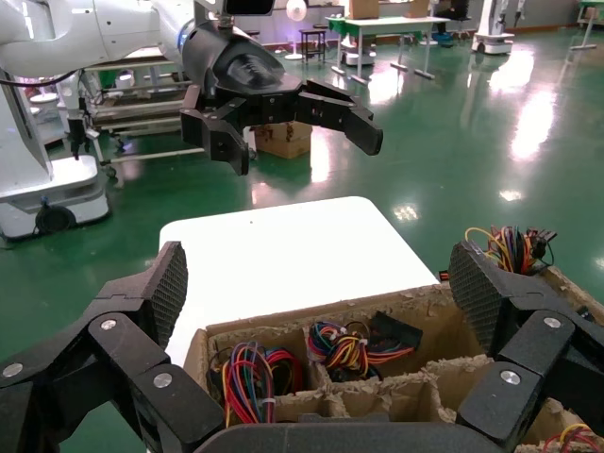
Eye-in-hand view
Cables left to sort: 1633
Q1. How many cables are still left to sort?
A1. 1633 cables

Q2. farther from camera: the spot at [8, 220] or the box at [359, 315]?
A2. It's the spot at [8, 220].

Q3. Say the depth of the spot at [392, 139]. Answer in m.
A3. Estimated at 3.41m.

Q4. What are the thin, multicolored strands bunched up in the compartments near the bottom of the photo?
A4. They are bundles of electrical wires or cables.

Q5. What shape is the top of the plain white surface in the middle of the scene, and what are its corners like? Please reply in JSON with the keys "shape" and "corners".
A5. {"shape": "rectangle", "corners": "rounded"}

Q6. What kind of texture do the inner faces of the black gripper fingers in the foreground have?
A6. They have a bumpy, finely ridged grip texture.

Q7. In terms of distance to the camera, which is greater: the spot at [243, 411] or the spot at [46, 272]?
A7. The spot at [46, 272] is further.

